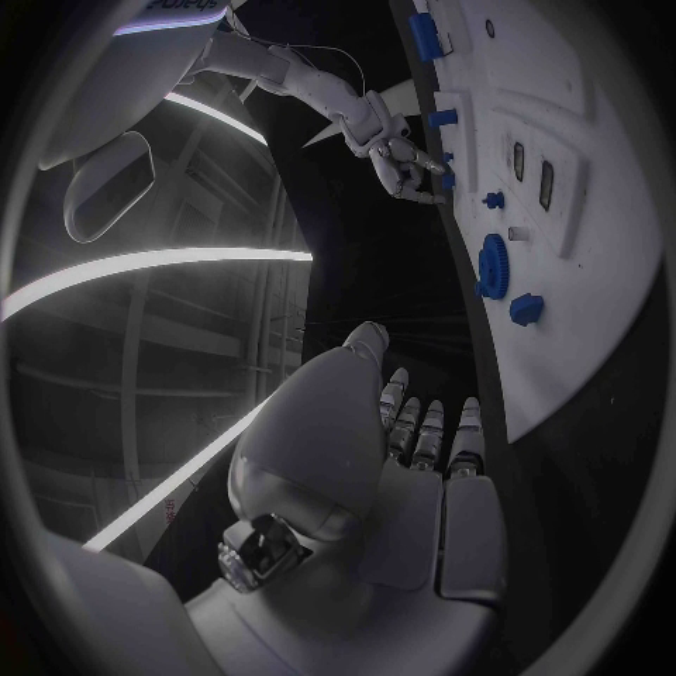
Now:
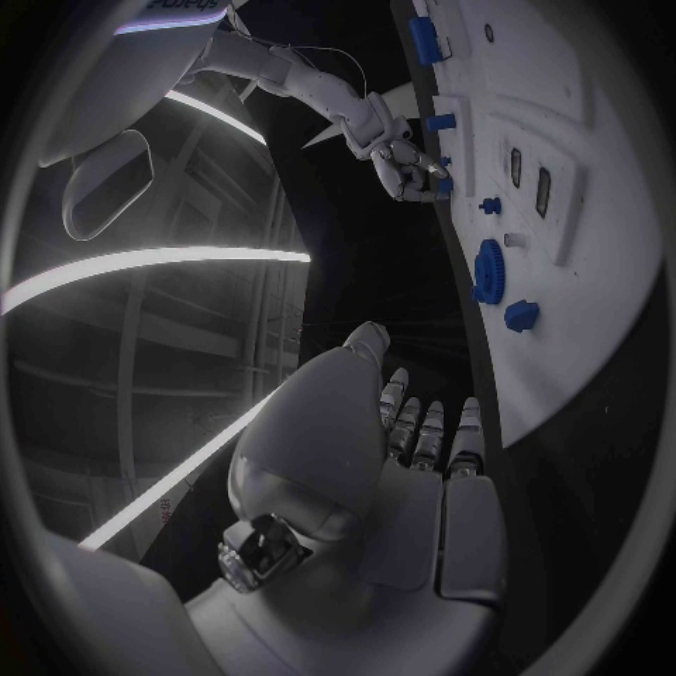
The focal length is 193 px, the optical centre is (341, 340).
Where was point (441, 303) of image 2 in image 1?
[444, 300]
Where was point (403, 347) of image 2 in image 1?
[405, 344]
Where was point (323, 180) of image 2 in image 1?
[324, 179]
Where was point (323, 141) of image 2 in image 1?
[323, 140]
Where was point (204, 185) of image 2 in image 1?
[205, 186]
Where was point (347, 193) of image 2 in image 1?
[348, 192]
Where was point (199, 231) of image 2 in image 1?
[200, 232]
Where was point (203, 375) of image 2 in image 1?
[206, 375]
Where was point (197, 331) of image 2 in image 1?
[200, 332]
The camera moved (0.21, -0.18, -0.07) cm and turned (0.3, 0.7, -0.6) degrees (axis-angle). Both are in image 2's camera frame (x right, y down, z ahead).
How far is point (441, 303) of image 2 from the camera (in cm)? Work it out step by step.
Match in image 1: (444, 300)
Lens distortion: too large to triangulate
Depth ≈ 93.3 cm
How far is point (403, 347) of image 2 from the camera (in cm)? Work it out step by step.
Match in image 1: (405, 344)
Lens distortion: small
Without the rotation = (405, 344) rotated by (-0.3, -0.7, 0.6) degrees = (402, 346)
Shift in x = 402 - 403 = -1 px, too small to triangulate
Depth ≈ 94.3 cm
